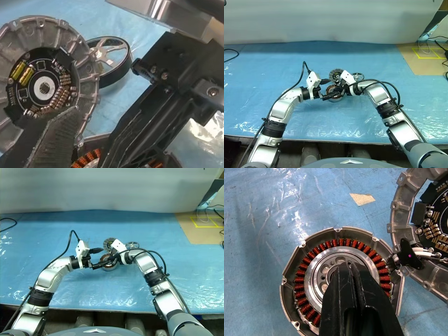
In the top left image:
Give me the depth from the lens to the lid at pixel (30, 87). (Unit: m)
roughly 0.151 m
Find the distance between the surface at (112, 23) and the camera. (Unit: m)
roughly 0.404 m
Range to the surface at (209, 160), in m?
roughly 0.206 m
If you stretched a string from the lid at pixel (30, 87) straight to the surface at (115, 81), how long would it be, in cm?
roughly 11.9 cm
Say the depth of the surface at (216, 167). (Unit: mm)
roughly 201 mm
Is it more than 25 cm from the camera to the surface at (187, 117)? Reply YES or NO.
NO
